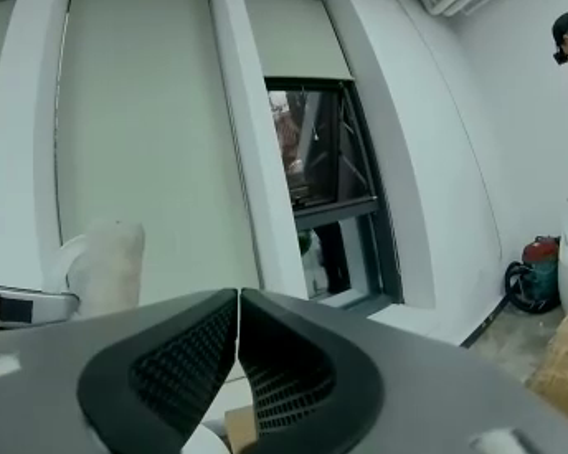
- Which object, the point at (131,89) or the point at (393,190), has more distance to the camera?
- the point at (393,190)
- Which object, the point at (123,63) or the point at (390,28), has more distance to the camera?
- the point at (390,28)
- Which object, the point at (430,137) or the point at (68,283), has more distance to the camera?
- the point at (430,137)
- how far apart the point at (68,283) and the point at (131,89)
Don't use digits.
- three feet
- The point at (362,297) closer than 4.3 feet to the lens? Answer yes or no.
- no
